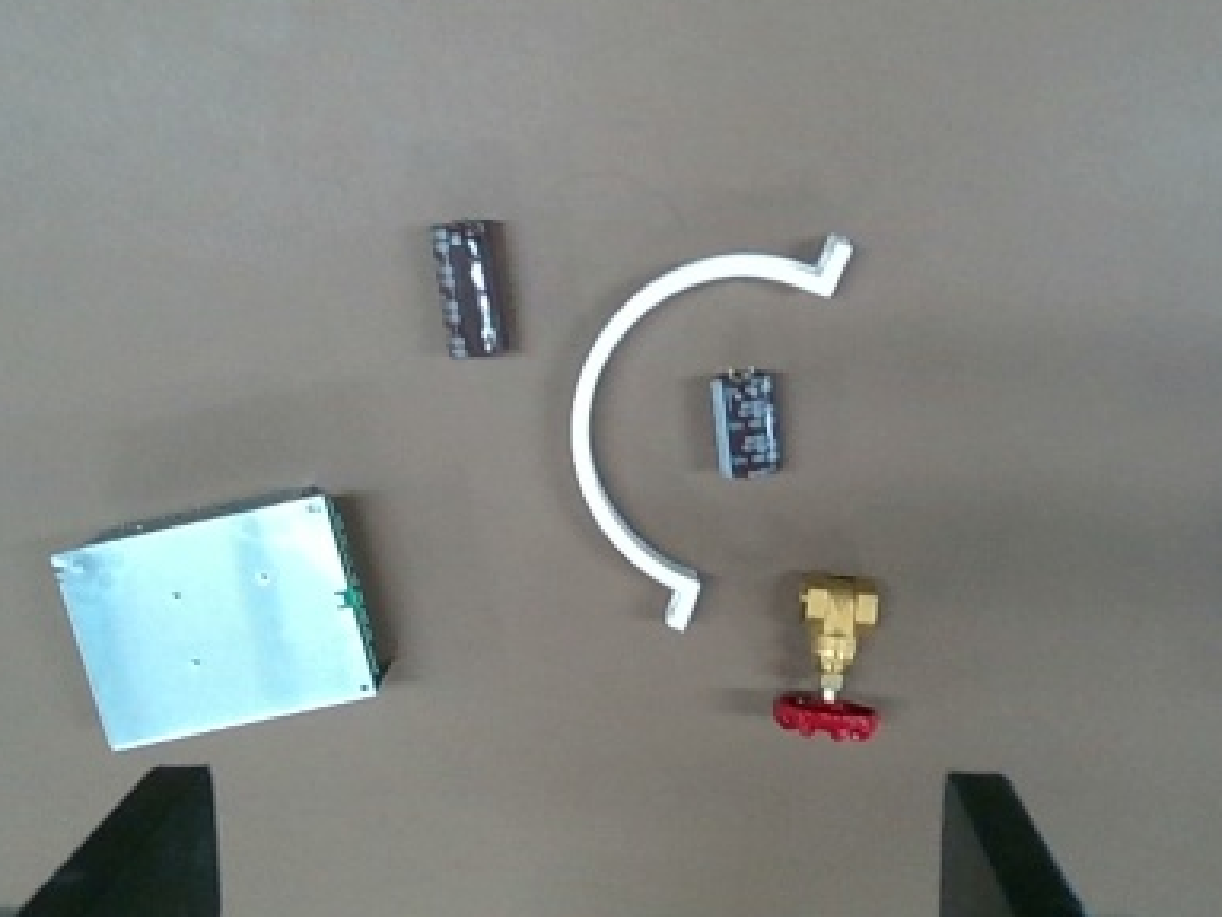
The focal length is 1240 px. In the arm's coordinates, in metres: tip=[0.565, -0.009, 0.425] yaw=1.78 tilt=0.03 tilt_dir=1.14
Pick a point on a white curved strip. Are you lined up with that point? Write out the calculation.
White curved strip: pixel (819, 278)
Spot straight below the gripper: (616, 410)
Error right in the image ≈ 0.095 m
Error up in the image ≈ 0.062 m
Image right, in the arm's axes = (cos(yaw), sin(yaw)) = (cos(1.78), sin(1.78)) = (-0.208, 0.978)
Image up, in the arm's axes = (-sin(yaw), cos(yaw)) = (-0.978, -0.208)
Move = error right × image right + error up × image up = 0.095 × (-0.208, 0.978) + 0.062 × (-0.978, -0.208) = (-0.080, 0.080) m
New position = tip + move = (0.565, -0.009) + (-0.080, 0.080) = (0.485, 0.071) m
Length of the move = √((-0.080)² + 0.080²) = 0.113 m
Lined up (within 0.02 m)? 0.113 ≥ 0.02, so no
